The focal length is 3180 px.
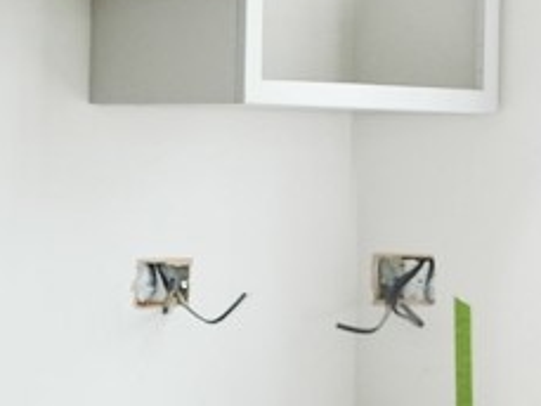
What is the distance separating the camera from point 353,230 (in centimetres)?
450

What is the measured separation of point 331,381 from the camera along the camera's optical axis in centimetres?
449

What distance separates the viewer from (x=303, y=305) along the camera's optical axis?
445 cm

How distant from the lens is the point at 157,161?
13.9 feet

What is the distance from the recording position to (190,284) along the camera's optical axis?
4.29 m

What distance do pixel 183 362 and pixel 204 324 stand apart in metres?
0.06

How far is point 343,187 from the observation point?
177 inches

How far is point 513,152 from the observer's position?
14.2ft

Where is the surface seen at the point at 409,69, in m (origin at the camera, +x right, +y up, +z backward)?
(0.19, 0.18, -4.35)

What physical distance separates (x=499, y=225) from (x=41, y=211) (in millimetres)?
640

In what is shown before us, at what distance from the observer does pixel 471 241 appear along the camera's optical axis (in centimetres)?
438

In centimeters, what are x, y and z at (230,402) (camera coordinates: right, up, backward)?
(-5, -27, -434)

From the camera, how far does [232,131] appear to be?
14.2 feet

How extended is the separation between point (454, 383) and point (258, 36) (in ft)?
2.30

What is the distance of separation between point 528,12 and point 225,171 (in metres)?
0.46

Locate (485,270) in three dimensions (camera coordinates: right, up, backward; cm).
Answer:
(30, -9, -437)
